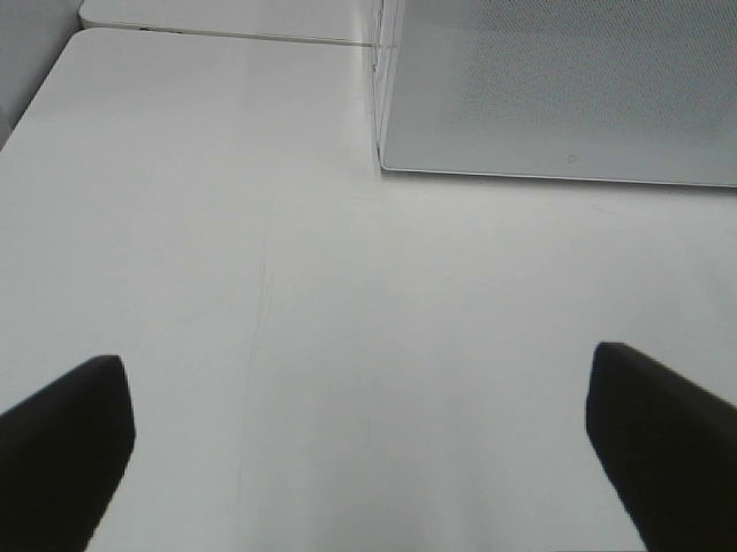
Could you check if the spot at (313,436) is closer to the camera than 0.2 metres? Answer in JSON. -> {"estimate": false}
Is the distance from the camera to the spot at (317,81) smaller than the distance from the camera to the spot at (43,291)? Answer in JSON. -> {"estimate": false}
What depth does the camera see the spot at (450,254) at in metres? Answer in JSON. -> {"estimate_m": 0.481}
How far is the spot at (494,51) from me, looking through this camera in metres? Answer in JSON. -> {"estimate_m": 0.431}
